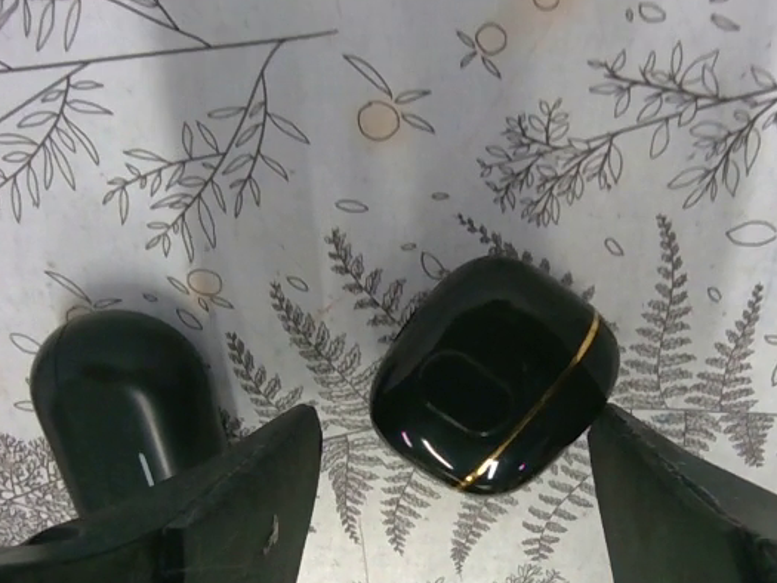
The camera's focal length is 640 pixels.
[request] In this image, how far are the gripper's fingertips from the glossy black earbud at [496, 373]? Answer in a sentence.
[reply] The distance from the fingertips to the glossy black earbud at [496, 373] is 2.4 centimeters.
